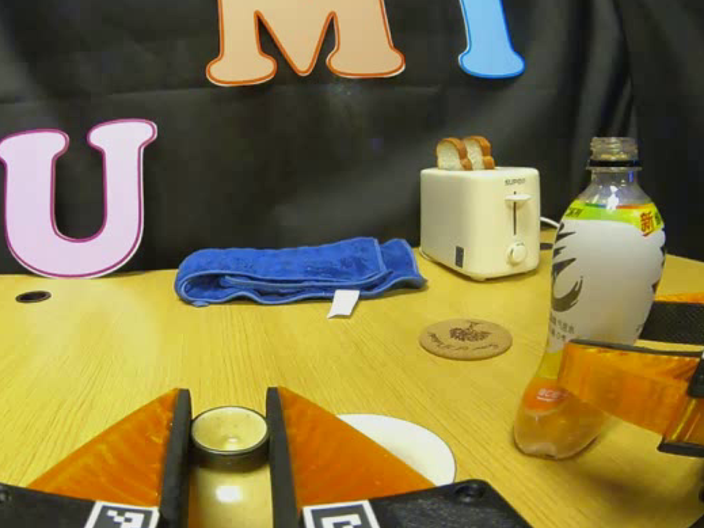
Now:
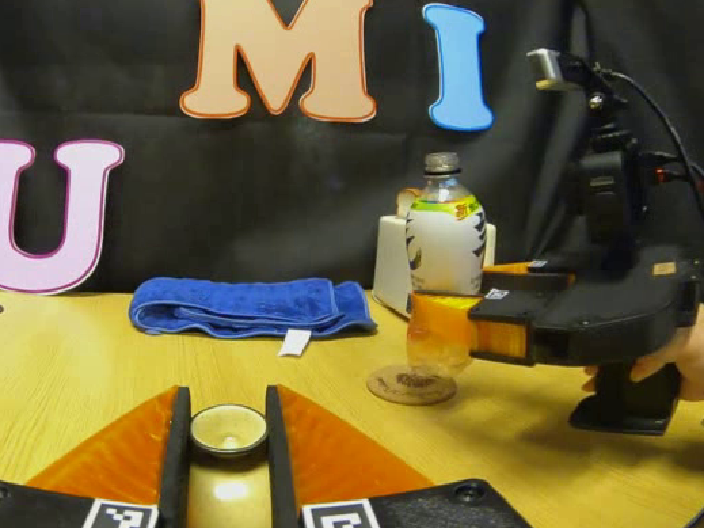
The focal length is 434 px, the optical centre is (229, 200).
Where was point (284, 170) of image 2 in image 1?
[319, 131]
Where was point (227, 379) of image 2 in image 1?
[275, 346]
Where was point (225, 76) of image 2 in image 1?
[249, 43]
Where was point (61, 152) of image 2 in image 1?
[94, 135]
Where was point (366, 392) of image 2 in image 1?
[419, 349]
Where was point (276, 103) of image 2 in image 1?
[303, 65]
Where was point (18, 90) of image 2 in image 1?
[43, 80]
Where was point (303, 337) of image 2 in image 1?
[351, 297]
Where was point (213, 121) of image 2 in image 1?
[242, 88]
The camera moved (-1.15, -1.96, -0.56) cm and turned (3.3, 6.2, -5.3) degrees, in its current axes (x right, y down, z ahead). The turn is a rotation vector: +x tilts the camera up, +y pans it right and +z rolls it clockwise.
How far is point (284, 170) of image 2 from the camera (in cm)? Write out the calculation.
Match in image 1: (319, 131)
Lens distortion: too large to triangulate
Depth: about 76.4 cm
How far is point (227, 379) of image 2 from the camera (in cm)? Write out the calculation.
Match in image 1: (275, 346)
Lens distortion: too large to triangulate
Depth: about 40.8 cm
